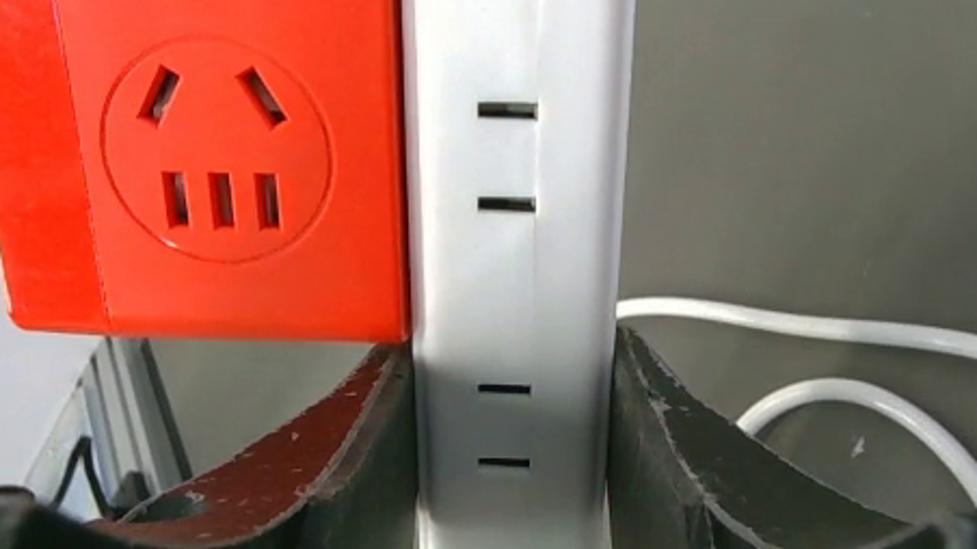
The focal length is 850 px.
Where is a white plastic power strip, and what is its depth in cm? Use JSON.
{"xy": [513, 9], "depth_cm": 10.5}
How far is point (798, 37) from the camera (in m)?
0.33
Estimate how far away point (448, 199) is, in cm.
11.3
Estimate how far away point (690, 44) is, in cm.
37.4
